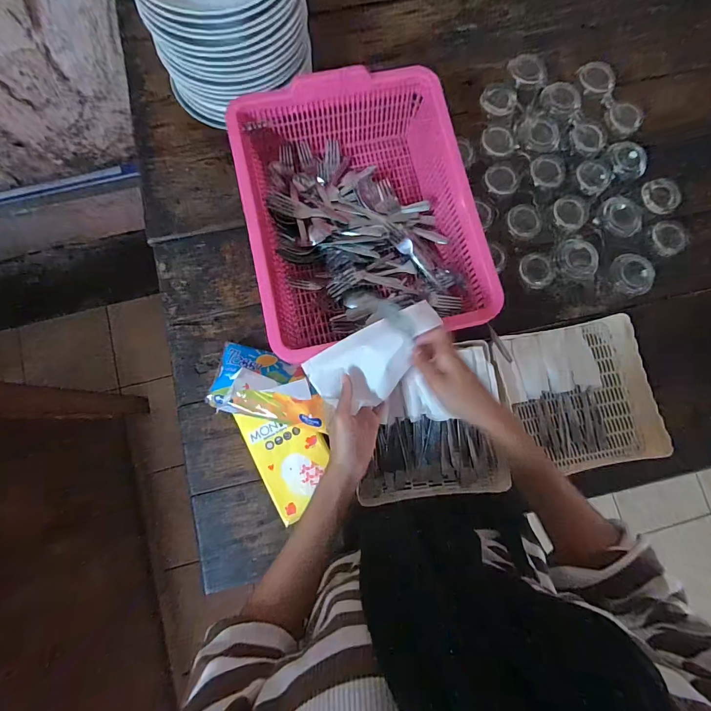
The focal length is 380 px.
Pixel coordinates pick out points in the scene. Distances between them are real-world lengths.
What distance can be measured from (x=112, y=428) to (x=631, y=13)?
147.9 centimetres

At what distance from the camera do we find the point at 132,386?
49.56 inches

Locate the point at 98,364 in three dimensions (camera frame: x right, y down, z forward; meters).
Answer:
(-0.865, 0.030, 1.285)

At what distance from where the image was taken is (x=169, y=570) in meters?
1.116

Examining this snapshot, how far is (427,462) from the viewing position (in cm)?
55.4

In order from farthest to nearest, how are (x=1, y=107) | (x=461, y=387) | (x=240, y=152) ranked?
(x=1, y=107)
(x=240, y=152)
(x=461, y=387)

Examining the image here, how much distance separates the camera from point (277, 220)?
0.586 m

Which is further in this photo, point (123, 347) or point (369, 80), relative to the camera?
point (123, 347)

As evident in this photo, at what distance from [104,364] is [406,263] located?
3.819 ft

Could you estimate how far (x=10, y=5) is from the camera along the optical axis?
2.447ft

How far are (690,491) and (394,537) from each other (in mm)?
1273

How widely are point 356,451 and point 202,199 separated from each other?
19.88 inches

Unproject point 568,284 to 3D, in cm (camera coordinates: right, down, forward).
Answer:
(35.1, -11.6, 62.9)

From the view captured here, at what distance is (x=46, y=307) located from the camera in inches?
54.52

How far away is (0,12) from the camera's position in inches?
29.53

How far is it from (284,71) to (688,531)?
1.633 metres

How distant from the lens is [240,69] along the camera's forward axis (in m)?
0.594

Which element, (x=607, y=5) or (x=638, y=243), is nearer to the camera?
(x=638, y=243)

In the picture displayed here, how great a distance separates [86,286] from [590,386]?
163.3cm

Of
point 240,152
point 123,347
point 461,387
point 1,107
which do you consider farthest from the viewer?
point 123,347

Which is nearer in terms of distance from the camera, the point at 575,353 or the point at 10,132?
the point at 575,353

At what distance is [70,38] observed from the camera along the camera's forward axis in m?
0.833

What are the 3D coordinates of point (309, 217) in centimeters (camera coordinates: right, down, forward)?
(-7.1, -21.4, 58.9)
